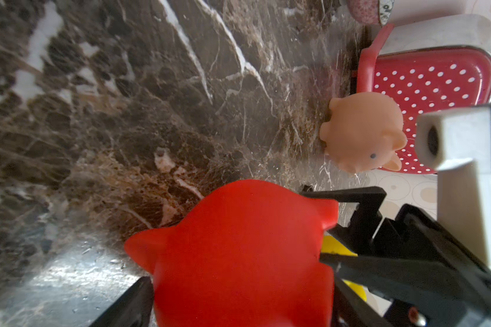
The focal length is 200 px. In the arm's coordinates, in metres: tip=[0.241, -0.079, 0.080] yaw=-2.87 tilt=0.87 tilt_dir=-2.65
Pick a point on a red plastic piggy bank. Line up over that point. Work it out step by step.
Red plastic piggy bank: at (243, 282)
Spot straight below the gripper: (238, 287)
Offset right in the image ≈ -0.007 m, ignoring height (the point only appears right of the landing spot because of the viewpoint)
Offset up in the image ≈ 0.015 m
Image right, in the arm's axes = (cos(yaw), sin(yaw)) = (cos(-2.87), sin(-2.87)) = (-0.963, -0.268)
Image up, in the arm's axes = (-sin(yaw), cos(yaw)) = (0.268, -0.963)
Move = offset right × image right + offset up × image up = -0.007 × (-0.963, -0.268) + 0.015 × (0.268, -0.963) = (0.011, -0.013) m
Target = tip + move = (0.241, -0.079) + (0.011, -0.013) = (0.252, -0.092) m
Distance to move = √(0.011² + (-0.013)²) = 0.017 m
Lined up before moving (within 0.02 m)? 0.017 < 0.02, so yes
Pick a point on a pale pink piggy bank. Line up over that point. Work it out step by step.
Pale pink piggy bank: at (362, 135)
Spot straight below the gripper: (238, 287)
Offset right in the image ≈ 0.270 m
Offset up in the image ≈ 0.046 m
Image right, in the arm's axes = (cos(yaw), sin(yaw)) = (cos(-2.87), sin(-2.87)) = (-0.963, -0.268)
Image up, in the arm's axes = (-sin(yaw), cos(yaw)) = (0.268, -0.963)
Move = offset right × image right + offset up × image up = 0.270 × (-0.963, -0.268) + 0.046 × (0.268, -0.963) = (-0.248, -0.117) m
Target = tip + move = (0.241, -0.079) + (-0.248, -0.117) = (-0.007, -0.196) m
Distance to move = √((-0.248)² + (-0.117)²) = 0.274 m
Lined up before moving (within 0.02 m)? 0.274 ≥ 0.02, so no
